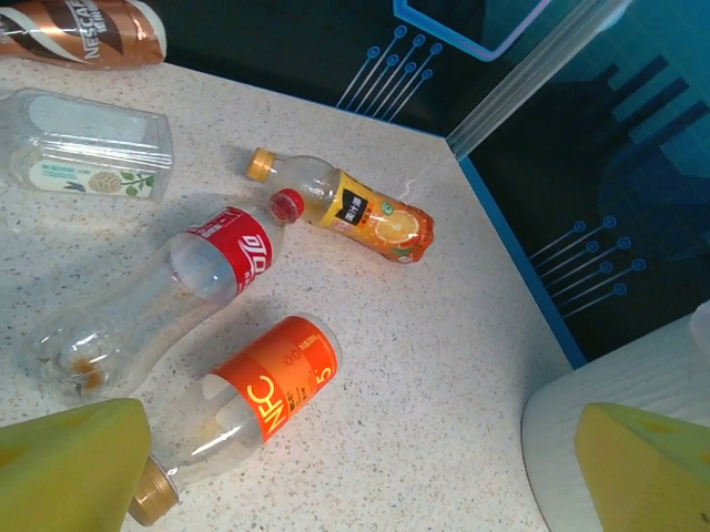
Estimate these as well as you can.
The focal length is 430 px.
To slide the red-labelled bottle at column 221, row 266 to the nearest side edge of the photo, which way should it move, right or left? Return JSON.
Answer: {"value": "left"}
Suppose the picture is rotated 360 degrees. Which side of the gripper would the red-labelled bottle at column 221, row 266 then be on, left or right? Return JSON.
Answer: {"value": "left"}
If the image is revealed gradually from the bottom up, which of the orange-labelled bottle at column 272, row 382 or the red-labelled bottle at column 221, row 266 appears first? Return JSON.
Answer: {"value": "the orange-labelled bottle"}
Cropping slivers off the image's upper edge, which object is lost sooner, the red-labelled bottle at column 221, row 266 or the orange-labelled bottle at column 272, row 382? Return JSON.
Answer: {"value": "the red-labelled bottle"}
